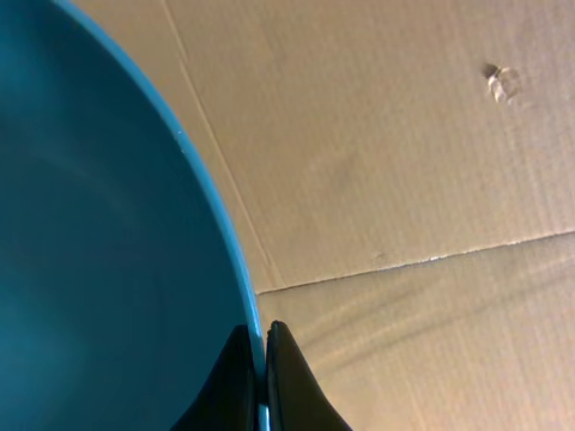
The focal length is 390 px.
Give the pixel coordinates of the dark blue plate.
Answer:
(29,216)

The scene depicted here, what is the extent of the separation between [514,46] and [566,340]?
213 mm

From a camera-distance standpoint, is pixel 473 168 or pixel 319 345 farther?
pixel 319 345

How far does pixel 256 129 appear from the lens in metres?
0.304

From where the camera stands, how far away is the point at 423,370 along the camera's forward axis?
0.342 meters

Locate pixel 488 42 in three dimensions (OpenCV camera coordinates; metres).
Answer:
(0.122, -0.106, 0.247)

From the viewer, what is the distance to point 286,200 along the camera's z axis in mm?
319

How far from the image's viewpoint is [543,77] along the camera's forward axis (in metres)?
0.248

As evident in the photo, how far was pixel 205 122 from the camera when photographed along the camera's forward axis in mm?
313

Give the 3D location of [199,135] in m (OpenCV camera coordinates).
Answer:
(-0.074, -0.066, 0.318)

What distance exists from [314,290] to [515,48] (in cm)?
22.4

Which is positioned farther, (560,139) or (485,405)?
(485,405)

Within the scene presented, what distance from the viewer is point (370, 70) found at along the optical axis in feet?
0.881

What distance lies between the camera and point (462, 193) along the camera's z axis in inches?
11.15

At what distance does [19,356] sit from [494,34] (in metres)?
0.303

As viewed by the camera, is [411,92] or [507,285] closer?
[411,92]

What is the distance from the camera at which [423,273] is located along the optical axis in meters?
0.312

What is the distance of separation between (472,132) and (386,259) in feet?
0.363
